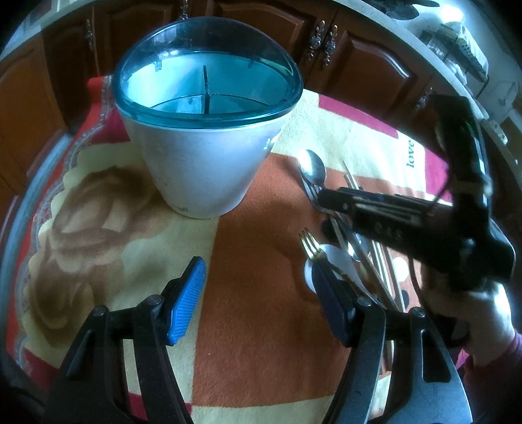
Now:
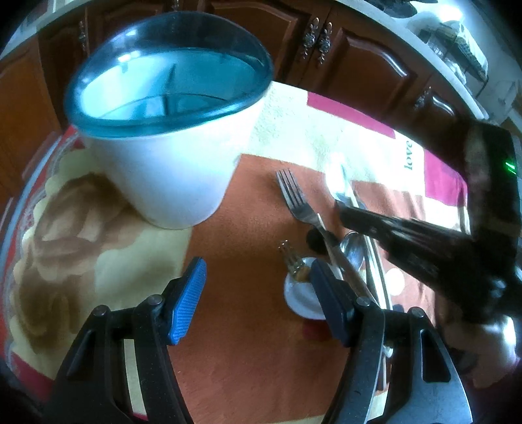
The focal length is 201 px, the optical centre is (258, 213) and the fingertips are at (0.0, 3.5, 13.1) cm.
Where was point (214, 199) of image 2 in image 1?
[241, 192]
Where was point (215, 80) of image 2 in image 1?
[245, 83]
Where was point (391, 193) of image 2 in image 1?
[395, 189]
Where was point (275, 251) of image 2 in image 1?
[295, 238]
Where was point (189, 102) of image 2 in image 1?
[218, 102]
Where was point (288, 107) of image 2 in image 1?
[302, 108]
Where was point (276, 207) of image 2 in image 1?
[297, 198]
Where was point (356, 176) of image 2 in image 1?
[362, 172]
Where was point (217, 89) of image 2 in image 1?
[246, 92]
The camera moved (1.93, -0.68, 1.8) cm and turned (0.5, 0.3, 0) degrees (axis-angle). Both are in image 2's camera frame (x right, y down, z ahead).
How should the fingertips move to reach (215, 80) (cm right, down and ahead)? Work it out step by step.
In image 1: (245, 83)
Lens distortion: too large to triangulate
Depth by eye ≈ 11.8 cm
Right of the camera ≈ -3.0 cm
Down from the camera ≈ -9.5 cm
Offset = (right, down, depth) - fingertips = (-3.0, -9.5, 11.8) - (0.0, 3.5, 13.1) = (-3.0, -13.0, -1.3) cm
If I closed now, would that point be between the fingertips? no
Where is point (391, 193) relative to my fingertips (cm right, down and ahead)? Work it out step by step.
In image 1: (395, 189)
Lens distortion: too large to triangulate
Depth by eye ≈ 23.8 cm
Right of the camera ≈ 18.9 cm
Down from the camera ≈ -2.7 cm
Offset = (right, down, depth) - fingertips = (18.9, -2.7, 23.8) - (0.0, 3.5, 13.1) = (18.9, -6.2, 10.7) cm
If I closed now, would that point be between the fingertips? no
